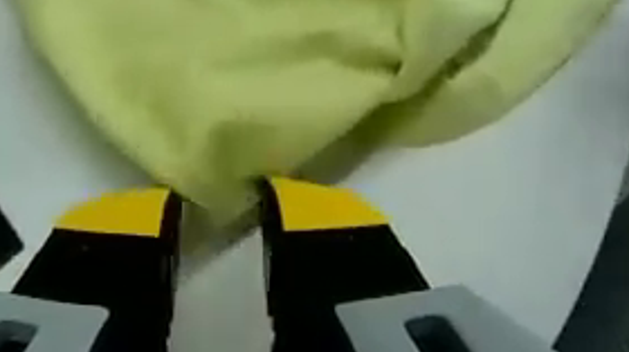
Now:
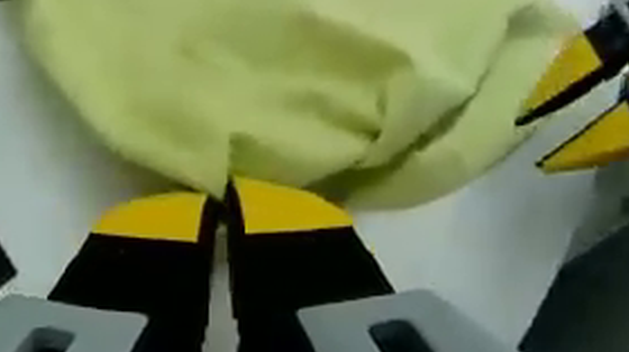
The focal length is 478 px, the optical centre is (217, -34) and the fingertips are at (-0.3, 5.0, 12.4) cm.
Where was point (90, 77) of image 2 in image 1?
[84, 36]
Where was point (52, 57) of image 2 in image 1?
[44, 23]
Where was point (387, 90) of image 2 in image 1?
[405, 16]
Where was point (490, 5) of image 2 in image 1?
out of view
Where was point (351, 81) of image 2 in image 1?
[365, 6]
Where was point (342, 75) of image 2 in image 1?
[354, 0]
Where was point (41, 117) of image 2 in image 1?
[40, 78]
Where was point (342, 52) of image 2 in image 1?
out of view
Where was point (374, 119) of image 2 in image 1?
[393, 51]
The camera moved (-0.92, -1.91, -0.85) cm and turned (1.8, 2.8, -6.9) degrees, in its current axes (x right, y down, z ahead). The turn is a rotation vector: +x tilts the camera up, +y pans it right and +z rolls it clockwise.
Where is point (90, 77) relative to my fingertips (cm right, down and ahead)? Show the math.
Match in image 1: (84, 36)
Lens distortion: too large to triangulate
Depth by eye ≈ 16.2 cm
Right of the camera ≈ -4.5 cm
Down from the camera ≈ 4.0 cm
From the fingertips = (right, down, depth) - fingertips = (-4.5, 4.0, 16.2) - (-0.3, 5.0, 12.4) = (-4.2, -1.0, 3.8) cm
If I closed now, would that point be between the fingertips? no
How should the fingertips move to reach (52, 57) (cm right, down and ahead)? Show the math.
Match in image 1: (44, 23)
Lens distortion: too large to triangulate
Depth by eye ≈ 16.5 cm
Right of the camera ≈ -6.0 cm
Down from the camera ≈ 3.3 cm
From the fingertips = (right, down, depth) - fingertips = (-6.0, 3.3, 16.5) - (-0.3, 5.0, 12.4) = (-5.7, -1.7, 4.1) cm
If I closed now, would that point be between the fingertips? no
